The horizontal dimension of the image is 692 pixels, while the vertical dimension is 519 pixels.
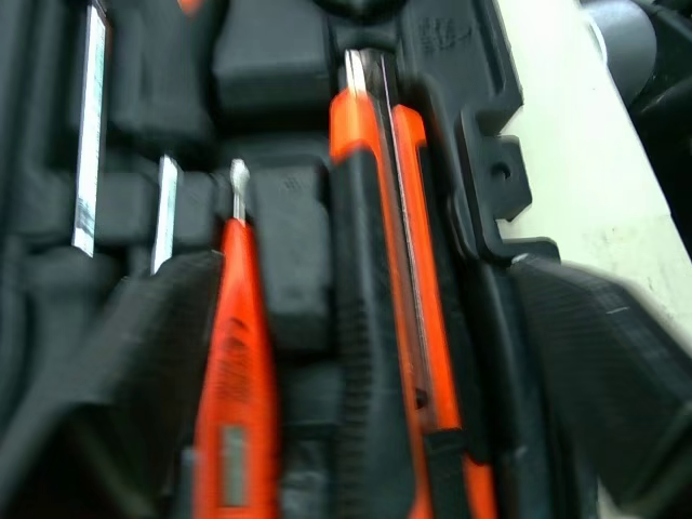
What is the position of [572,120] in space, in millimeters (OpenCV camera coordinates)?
(77, -47, 145)

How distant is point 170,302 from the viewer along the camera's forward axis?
70 millimetres

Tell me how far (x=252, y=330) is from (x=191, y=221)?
1.39 inches

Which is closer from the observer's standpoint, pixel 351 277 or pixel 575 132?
pixel 351 277

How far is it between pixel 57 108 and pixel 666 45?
29.7cm

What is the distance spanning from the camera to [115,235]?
0.116 meters

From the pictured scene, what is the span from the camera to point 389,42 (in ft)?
0.446

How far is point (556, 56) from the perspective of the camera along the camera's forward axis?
0.498 feet

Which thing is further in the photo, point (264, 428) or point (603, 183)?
point (603, 183)

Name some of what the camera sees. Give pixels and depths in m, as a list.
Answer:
- orange utility knife [378, 270]: 0.103 m
- slim orange tester pen [233, 357]: 0.108 m

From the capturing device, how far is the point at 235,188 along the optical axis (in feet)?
0.404

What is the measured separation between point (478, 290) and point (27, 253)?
0.121 metres

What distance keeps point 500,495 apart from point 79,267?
121 millimetres

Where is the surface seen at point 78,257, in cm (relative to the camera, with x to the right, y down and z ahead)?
(-7.2, 0.0, 11.2)

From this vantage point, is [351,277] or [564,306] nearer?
[564,306]

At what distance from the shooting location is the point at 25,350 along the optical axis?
10.7 cm

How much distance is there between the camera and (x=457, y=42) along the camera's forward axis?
0.427 ft

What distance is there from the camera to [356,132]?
115mm
